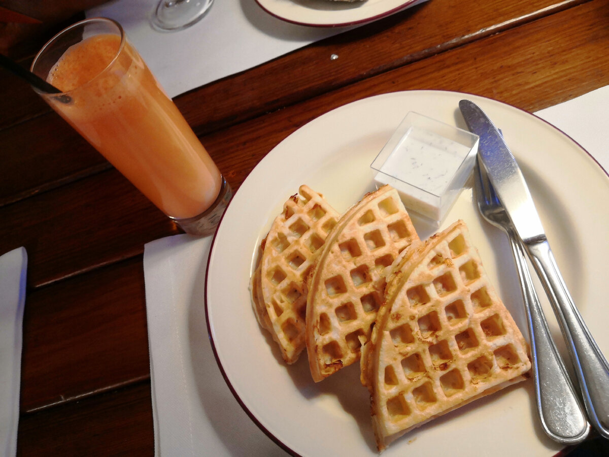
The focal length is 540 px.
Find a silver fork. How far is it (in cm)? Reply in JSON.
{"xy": [542, 344], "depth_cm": 31.6}
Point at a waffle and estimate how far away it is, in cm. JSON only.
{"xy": [438, 337], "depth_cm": 32.1}
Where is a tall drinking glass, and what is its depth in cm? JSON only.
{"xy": [132, 122], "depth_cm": 34.9}
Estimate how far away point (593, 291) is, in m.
0.329
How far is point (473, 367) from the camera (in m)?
0.328
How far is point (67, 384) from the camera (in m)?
0.401
